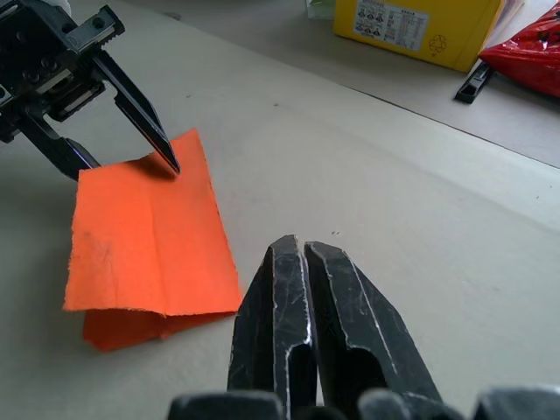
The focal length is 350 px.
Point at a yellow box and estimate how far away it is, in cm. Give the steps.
Pixel: (444, 32)
Edges: (342, 36), (487, 36)
Size in the image = 487 - 342 = 145 px
Physical size: about 12.7 cm
Depth = focal length * physical size / size in the image = 350 * 12.7 / 145 = 30.7 cm
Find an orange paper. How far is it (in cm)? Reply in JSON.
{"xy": [154, 275], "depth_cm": 15.6}
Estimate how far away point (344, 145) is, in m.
0.235
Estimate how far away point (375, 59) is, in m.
0.316
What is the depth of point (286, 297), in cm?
6.9
